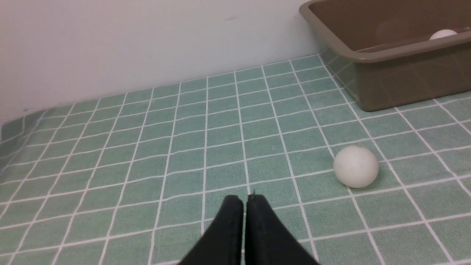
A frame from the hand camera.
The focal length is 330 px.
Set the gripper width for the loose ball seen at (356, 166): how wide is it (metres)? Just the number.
0.040
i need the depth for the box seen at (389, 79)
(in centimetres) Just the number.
36.8
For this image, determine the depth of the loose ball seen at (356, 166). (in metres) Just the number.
0.303
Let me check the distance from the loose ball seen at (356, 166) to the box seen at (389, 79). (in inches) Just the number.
5.0
